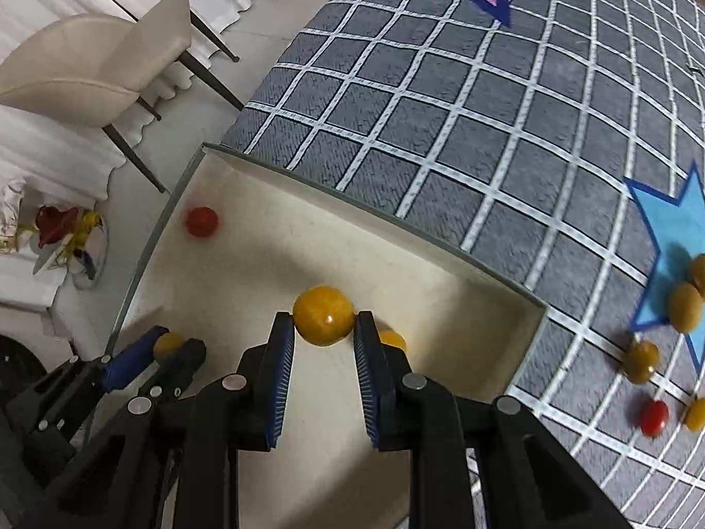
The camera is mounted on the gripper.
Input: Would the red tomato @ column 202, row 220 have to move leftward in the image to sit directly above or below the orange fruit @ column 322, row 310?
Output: no
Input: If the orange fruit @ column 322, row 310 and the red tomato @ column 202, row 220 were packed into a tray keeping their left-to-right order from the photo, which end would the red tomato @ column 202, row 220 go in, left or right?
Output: left
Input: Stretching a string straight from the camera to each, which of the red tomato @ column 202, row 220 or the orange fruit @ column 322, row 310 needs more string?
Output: the red tomato
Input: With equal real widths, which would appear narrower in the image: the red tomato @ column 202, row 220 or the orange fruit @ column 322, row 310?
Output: the red tomato
